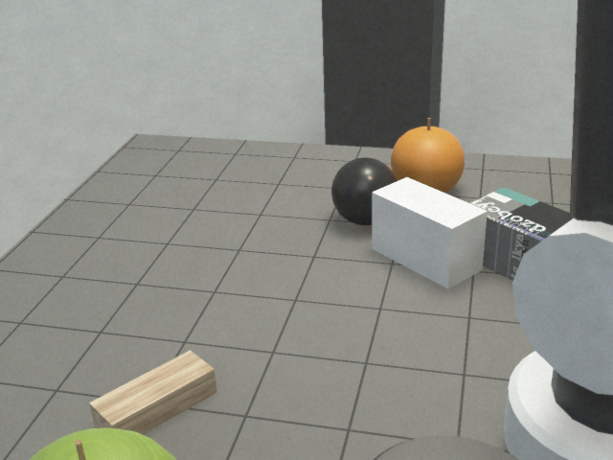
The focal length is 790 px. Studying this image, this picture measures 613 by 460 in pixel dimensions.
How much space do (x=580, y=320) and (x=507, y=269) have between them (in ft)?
0.695

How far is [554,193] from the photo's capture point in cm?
66.4

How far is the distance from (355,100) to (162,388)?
1614 millimetres

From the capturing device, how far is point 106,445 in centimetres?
32.0

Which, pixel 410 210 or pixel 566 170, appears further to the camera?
pixel 566 170

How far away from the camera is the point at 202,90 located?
10.046 feet

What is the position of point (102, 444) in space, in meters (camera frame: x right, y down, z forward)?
(-0.082, 0.086, 0.321)

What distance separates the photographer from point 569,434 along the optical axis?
37.1 centimetres

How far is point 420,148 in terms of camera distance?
24.98 inches

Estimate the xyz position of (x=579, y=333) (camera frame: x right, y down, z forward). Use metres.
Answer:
(0.118, 0.045, 0.342)

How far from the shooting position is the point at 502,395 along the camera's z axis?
1.469 feet

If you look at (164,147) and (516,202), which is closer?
(516,202)

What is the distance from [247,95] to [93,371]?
8.484 feet

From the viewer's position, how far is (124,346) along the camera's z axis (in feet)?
1.641

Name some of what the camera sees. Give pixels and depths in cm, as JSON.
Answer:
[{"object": "block", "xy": [155, 395], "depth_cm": 43.2}]

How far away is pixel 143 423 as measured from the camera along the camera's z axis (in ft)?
1.403

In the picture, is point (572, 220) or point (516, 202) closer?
point (572, 220)

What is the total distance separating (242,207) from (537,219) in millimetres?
243
